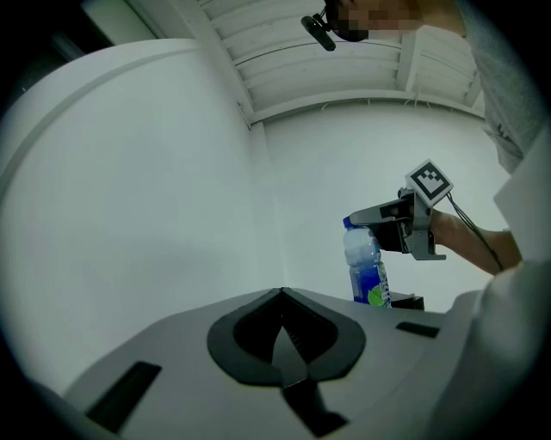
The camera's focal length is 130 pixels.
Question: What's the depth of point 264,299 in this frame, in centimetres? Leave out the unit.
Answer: 9

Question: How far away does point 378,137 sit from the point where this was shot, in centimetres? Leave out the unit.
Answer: 89

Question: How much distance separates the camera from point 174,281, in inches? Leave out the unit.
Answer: 10

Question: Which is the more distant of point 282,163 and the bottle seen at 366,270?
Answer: point 282,163

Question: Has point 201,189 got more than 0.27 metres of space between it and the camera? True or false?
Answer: True

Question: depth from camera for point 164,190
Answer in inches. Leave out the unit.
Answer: 11

